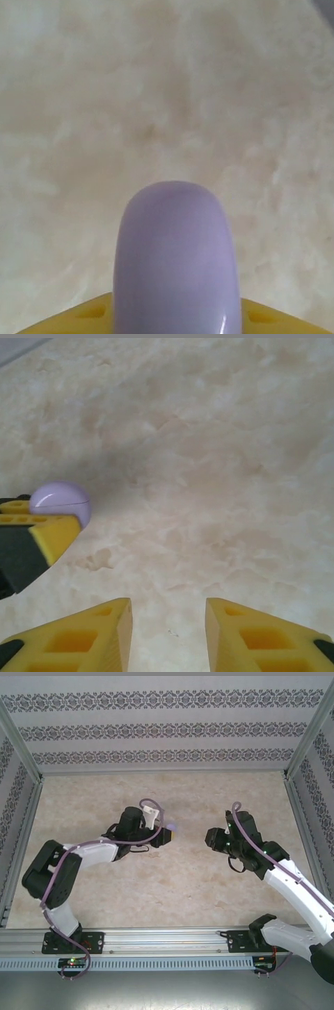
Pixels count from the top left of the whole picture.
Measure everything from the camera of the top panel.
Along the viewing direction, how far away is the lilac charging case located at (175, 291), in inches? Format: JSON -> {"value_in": 2.3}
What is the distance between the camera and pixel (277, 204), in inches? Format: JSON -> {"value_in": 12.3}
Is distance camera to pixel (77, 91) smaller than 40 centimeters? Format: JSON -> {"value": true}
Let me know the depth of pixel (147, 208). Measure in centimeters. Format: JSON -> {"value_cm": 6.8}
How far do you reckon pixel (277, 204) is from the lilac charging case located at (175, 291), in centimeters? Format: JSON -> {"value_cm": 26.8}
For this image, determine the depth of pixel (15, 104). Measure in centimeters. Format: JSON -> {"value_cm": 22.1}
